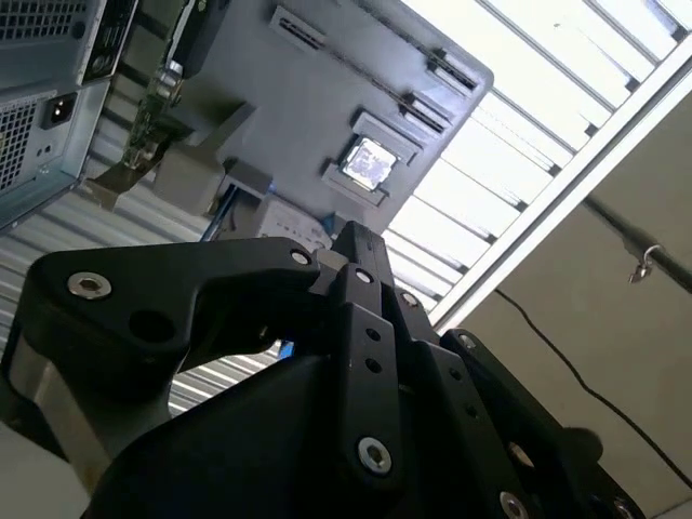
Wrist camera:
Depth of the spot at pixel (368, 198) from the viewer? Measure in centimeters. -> 35.5 centimeters.
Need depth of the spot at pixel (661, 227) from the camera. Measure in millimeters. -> 1188 millimeters.
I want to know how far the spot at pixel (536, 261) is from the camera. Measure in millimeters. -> 1297 millimeters.
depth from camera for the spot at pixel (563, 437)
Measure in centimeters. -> 9.0 centimeters.
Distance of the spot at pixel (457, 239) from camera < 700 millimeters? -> Yes.
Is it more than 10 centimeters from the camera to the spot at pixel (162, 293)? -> No.
